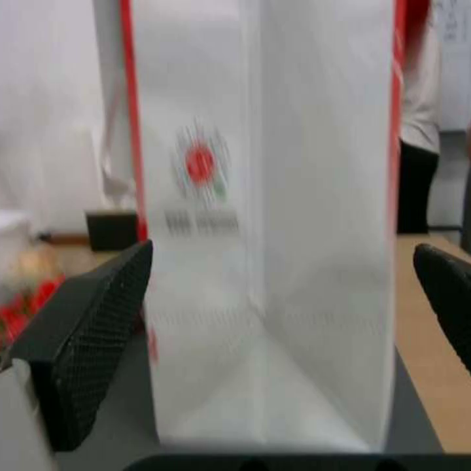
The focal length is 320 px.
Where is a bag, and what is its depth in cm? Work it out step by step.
Pixel: (267, 229)
Edges: (149, 226), (390, 226)
Size in the image = 390 - 149 = 241 px
Real size ~ 17.3 cm
Depth = focal length * real size / size in the image = 320 * 17.3 / 241 = 23.0 cm
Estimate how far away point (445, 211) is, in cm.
255.9
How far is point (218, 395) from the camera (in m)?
0.263
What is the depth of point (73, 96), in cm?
82.0
